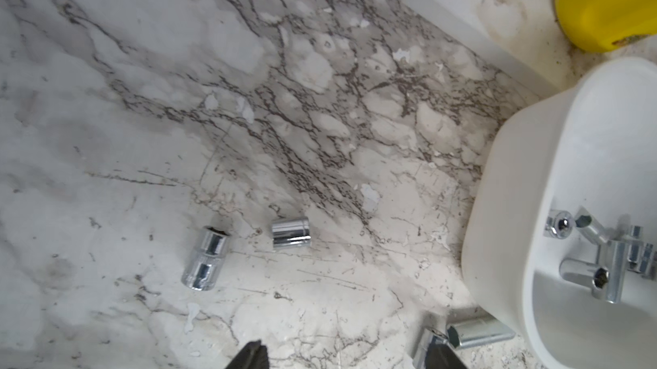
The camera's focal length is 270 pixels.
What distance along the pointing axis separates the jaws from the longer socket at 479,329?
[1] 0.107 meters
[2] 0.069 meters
2
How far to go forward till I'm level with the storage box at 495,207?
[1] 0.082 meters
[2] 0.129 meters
1
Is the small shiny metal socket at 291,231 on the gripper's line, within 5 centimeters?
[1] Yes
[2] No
1
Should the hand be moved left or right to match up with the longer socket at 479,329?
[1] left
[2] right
2
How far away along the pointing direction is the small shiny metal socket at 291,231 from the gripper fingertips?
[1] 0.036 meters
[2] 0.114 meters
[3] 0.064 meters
3
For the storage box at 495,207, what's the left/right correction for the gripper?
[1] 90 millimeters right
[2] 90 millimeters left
1
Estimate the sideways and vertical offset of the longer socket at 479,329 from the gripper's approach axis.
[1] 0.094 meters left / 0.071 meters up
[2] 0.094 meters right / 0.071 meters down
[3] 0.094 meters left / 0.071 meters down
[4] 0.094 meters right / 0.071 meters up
2
